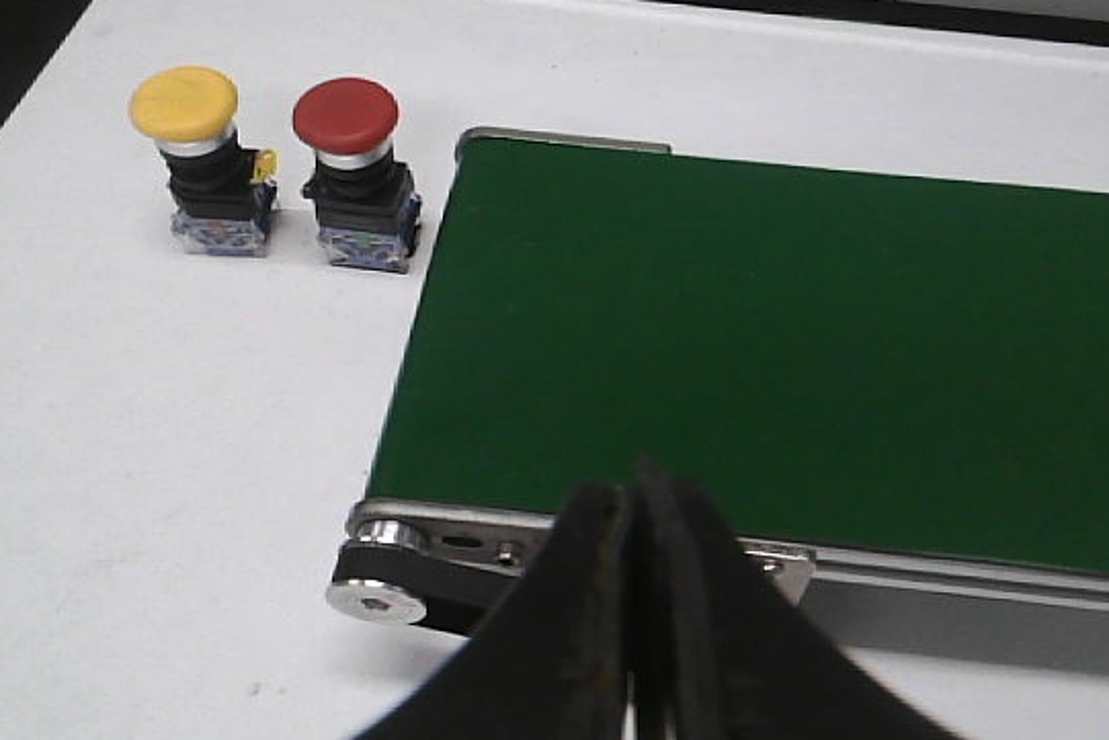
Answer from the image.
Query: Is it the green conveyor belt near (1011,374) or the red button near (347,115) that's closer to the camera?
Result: The green conveyor belt
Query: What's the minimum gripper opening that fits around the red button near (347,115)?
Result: Approx. 3.7 centimeters
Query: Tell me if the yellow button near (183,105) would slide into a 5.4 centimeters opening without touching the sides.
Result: Yes
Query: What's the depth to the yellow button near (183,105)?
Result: Approx. 37.0 centimeters
